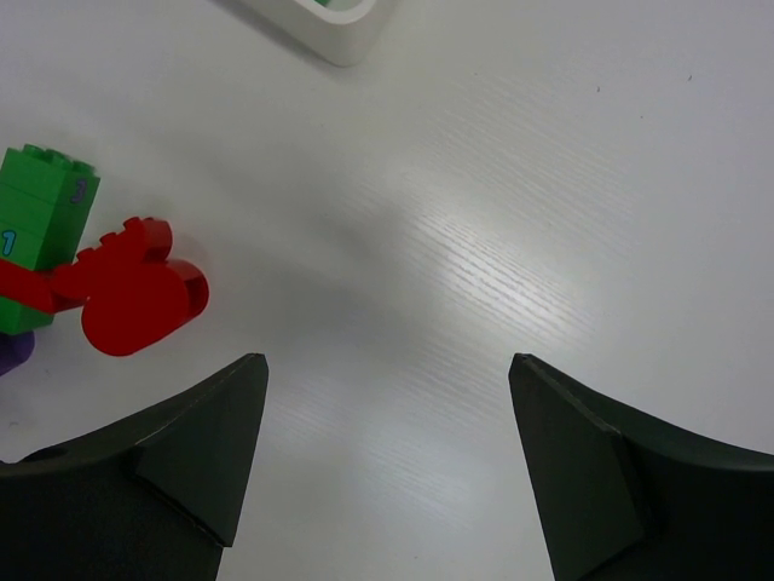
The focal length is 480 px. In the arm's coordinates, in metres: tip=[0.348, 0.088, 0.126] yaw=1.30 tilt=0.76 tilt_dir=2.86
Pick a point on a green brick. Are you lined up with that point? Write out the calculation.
Green brick: pixel (61, 180)
Spot straight below the gripper: (388, 309)
Gap right in the image ~ -0.171 m
Gap up in the image ~ 0.074 m
Image right, in the arm's axes = (cos(yaw), sin(yaw)) = (cos(1.30), sin(1.30)) = (0.267, 0.964)
Image up, in the arm's axes = (-sin(yaw), cos(yaw)) = (-0.964, 0.267)
Move = gap right * image right + gap up * image up = -0.171 * (0.267, 0.964) + 0.074 * (-0.964, 0.267) = (-0.117, -0.145) m
New position = tip + move = (0.348, 0.088) + (-0.117, -0.145) = (0.231, -0.057) m
Length of the move = sqrt((-0.117)**2 + (-0.145)**2) = 0.186 m
Lined up (within 0.02 m)? 0.186 >= 0.02, so no
